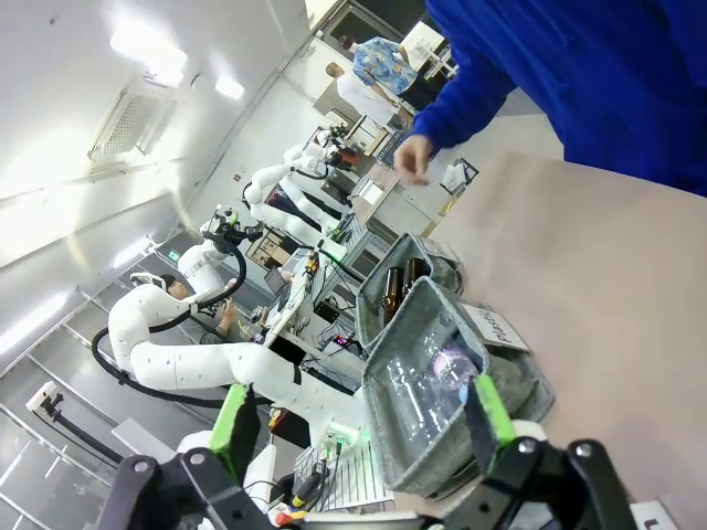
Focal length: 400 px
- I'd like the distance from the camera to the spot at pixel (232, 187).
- About 5.49 metres.
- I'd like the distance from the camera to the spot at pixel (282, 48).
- About 4.54 metres.
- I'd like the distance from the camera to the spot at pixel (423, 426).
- About 0.53 metres.
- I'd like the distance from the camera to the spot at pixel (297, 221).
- About 2.38 metres.
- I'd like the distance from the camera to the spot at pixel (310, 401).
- About 0.97 metres.
